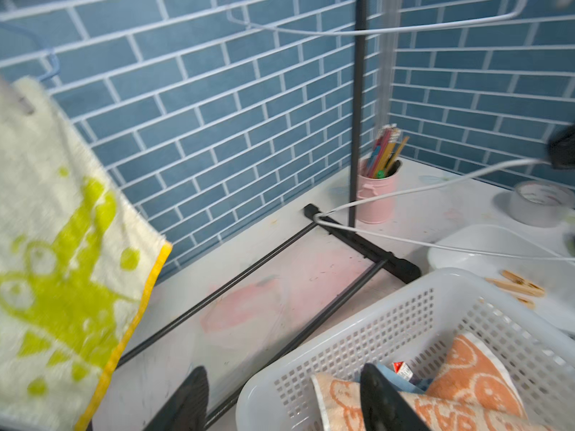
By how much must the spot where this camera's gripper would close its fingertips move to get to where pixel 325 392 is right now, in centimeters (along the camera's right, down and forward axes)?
(4.4, 13.0, 16.8)

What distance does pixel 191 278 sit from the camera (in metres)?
0.53

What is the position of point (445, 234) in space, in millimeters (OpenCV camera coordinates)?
(331, 39, 512)

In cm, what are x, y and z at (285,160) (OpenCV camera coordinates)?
(-0.8, -14.0, 67.6)

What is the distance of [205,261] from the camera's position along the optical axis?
56.7cm

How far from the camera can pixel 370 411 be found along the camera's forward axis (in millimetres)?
77

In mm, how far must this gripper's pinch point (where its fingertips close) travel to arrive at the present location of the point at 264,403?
237

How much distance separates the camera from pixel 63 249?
0.23m

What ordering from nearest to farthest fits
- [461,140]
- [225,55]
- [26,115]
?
[26,115] < [225,55] < [461,140]

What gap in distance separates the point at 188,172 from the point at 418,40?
666 millimetres

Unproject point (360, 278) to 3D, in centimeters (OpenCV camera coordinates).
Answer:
(13.7, 11.2, 44.8)

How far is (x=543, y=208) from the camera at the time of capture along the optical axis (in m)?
0.47

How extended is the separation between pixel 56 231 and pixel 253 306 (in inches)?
12.41

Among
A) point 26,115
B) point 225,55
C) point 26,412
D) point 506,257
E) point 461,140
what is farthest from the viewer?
point 461,140

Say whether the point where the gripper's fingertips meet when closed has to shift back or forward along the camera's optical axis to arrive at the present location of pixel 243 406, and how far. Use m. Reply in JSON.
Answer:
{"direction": "forward", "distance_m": 0.160}

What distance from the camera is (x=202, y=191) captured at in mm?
558

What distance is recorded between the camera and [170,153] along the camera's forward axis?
487 millimetres

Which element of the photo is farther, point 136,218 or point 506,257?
point 506,257

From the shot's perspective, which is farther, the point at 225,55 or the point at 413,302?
the point at 225,55

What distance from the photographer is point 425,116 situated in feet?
2.39

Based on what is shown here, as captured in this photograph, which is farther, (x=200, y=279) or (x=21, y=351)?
(x=200, y=279)

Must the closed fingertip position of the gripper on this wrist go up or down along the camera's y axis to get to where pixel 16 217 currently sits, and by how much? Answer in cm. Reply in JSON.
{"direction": "up", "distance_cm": 5.5}

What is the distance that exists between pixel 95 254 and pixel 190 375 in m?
0.26

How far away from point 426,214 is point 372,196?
156 mm

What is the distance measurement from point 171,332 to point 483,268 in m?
0.59

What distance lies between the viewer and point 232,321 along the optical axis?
1.440ft

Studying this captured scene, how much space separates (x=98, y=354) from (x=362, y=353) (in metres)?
0.30
